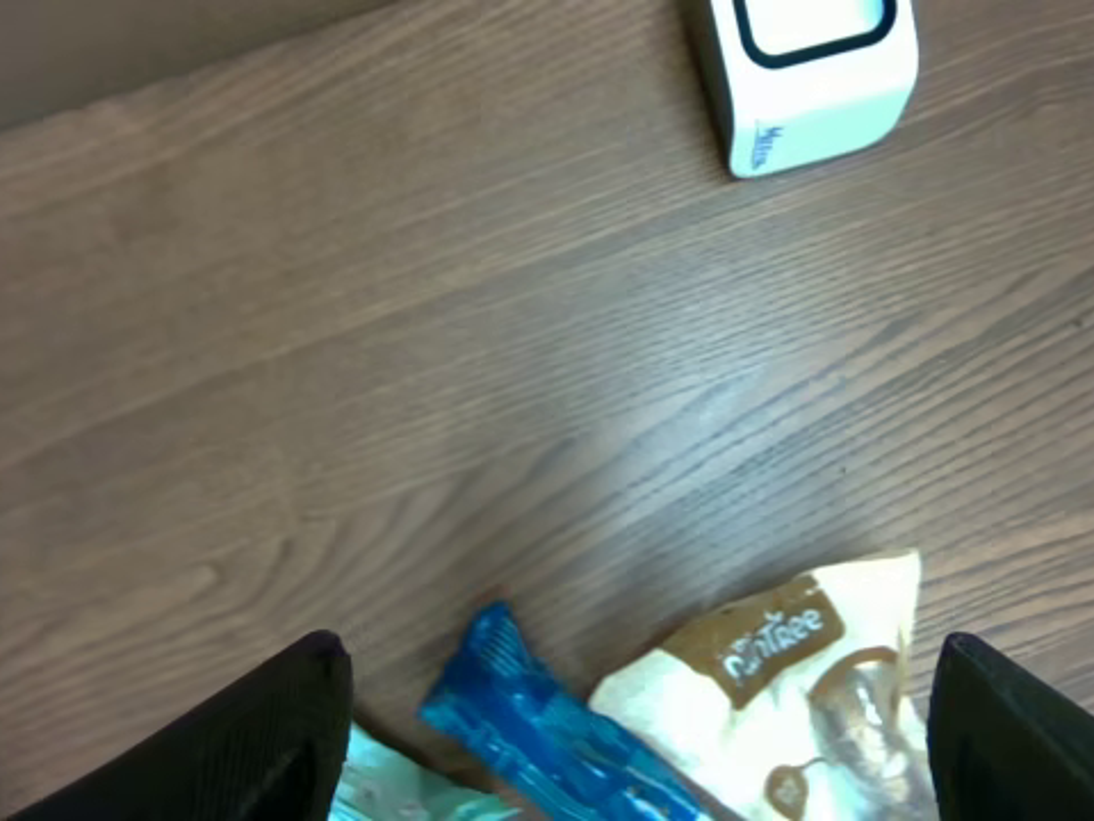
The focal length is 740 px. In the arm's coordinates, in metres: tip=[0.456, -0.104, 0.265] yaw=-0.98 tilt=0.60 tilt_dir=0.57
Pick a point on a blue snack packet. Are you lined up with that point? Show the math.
Blue snack packet: at (559, 749)
Where the gripper would land if lowered vertically: (617, 564)
Offset right in the picture ≈ -0.025 m
Offset up in the picture ≈ -0.076 m
Picture right, in the arm's axes = (cos(yaw), sin(yaw)) = (cos(-0.98), sin(-0.98)) = (0.557, -0.830)
Picture up, in the arm's axes = (-sin(yaw), cos(yaw)) = (0.830, 0.557)
Move = offset right × picture right + offset up × picture up = -0.025 × (0.557, -0.830) + (-0.076) × (0.830, 0.557) = (-0.077, -0.022) m
New position = tip + move = (0.456, -0.104) + (-0.077, -0.022) = (0.379, -0.126) m
Length of the move = √((-0.077)² + (-0.022)²) = 0.080 m
Lined up (within 0.02 m)? 0.080 ≥ 0.02, so no
